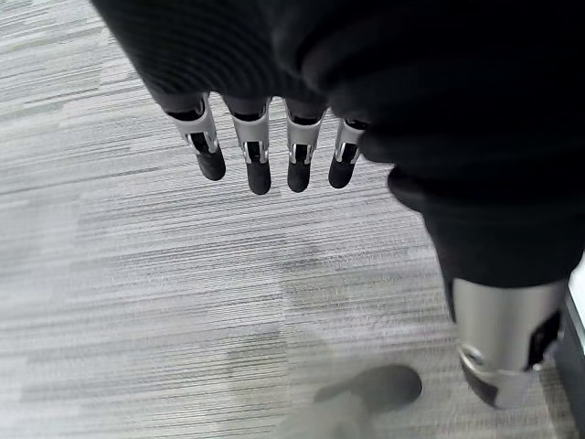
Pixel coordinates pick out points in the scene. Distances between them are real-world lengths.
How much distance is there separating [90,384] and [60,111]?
66.0 cm

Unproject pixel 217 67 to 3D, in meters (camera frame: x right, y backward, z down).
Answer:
(-0.020, -0.072, -0.042)

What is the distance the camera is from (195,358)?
51.3 cm

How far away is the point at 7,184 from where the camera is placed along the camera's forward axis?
677 mm

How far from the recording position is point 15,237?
629 mm

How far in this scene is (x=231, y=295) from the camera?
1.759 feet

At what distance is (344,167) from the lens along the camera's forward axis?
0.565ft

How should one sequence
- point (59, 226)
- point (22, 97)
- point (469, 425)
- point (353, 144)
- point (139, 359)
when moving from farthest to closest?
point (22, 97), point (59, 226), point (139, 359), point (469, 425), point (353, 144)

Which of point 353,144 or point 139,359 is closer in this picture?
point 353,144

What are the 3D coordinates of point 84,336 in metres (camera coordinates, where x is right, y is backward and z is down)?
(-0.409, -0.548, 0.191)

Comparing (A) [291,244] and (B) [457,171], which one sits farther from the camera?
(A) [291,244]

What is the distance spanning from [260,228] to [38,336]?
18.97 inches

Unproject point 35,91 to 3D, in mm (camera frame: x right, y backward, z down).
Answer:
(-706, -760, -388)

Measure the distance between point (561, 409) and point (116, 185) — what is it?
0.90 m

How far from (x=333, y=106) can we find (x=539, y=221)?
5.3 centimetres

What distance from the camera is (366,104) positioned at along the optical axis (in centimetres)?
6.5

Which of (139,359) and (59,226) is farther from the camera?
(59,226)

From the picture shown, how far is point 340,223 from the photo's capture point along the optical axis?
54.9 cm

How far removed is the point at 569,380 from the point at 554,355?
0.124ft

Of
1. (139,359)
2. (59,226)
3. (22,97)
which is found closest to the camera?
(139,359)

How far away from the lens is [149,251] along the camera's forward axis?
1.908 ft

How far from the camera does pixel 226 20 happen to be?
61 mm

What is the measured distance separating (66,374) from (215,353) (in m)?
0.29
